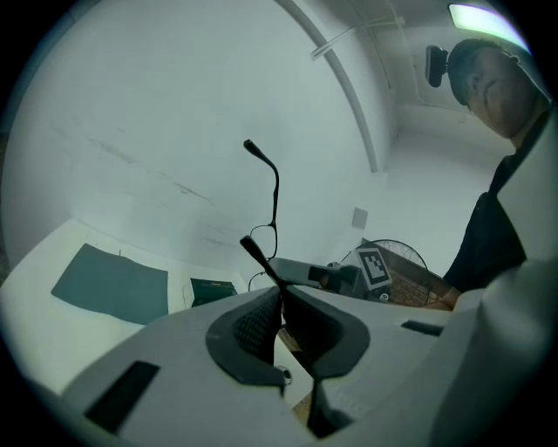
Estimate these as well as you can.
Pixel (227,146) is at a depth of 44.6cm.
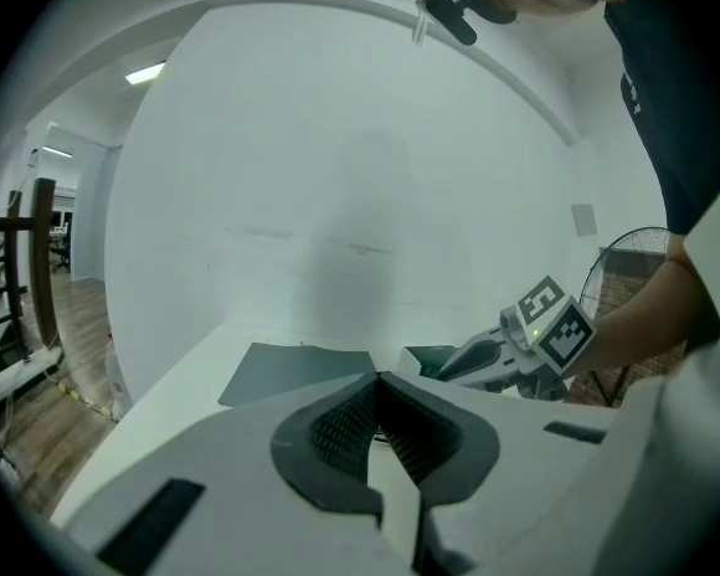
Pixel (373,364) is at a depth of 47.1cm.
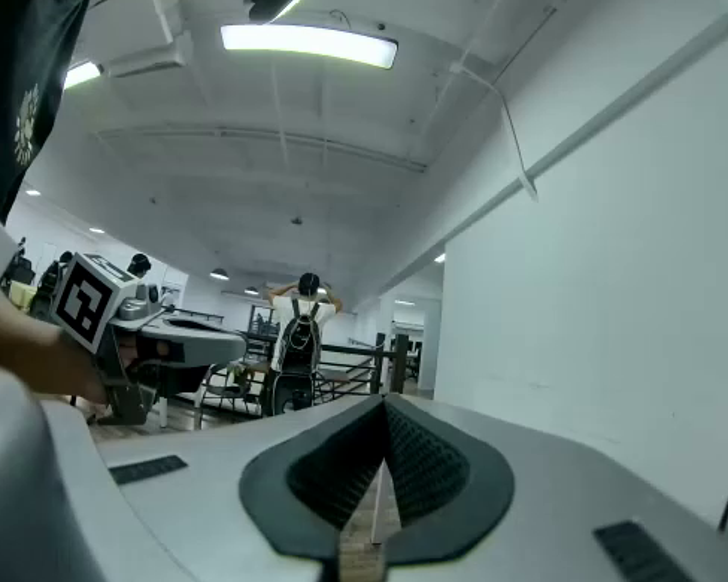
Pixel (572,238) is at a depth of 75.4cm.
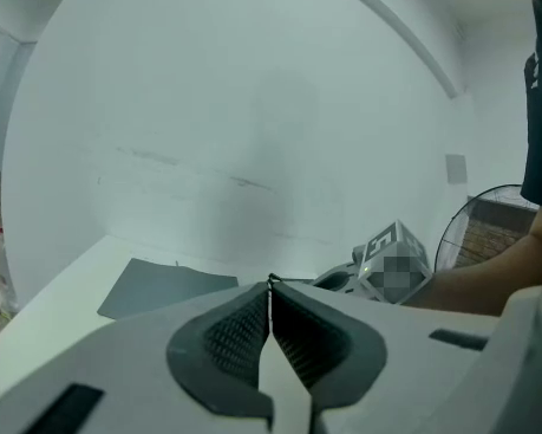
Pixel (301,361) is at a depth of 8.1cm.
